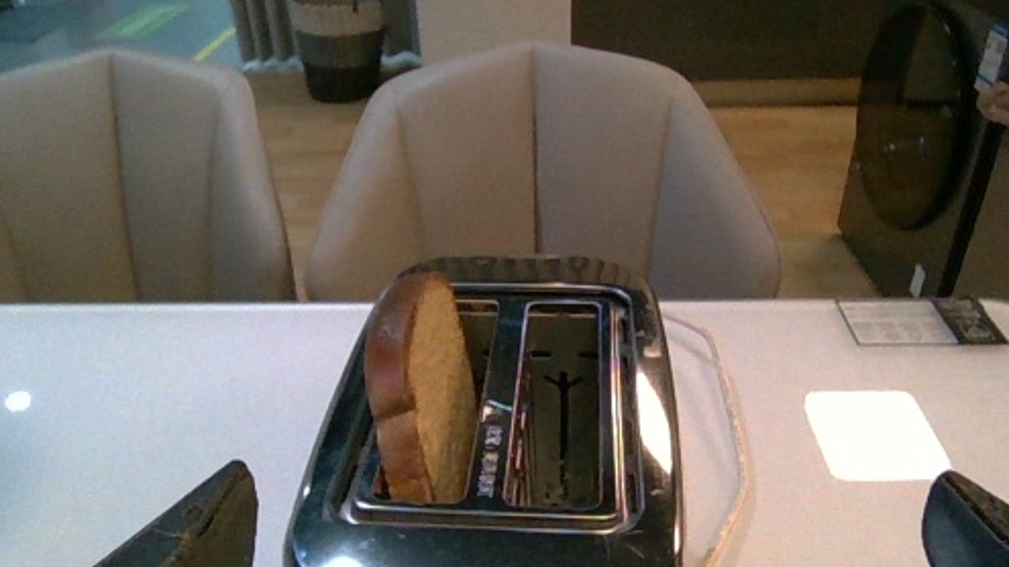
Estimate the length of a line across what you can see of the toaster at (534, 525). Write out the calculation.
Real size ≈ 14.5 cm
Edge pixels: (290, 525), (681, 525)
Apparent size = 681 − 290 = 391 px
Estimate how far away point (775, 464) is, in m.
0.59
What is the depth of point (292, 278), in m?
0.90
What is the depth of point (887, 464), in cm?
59.1
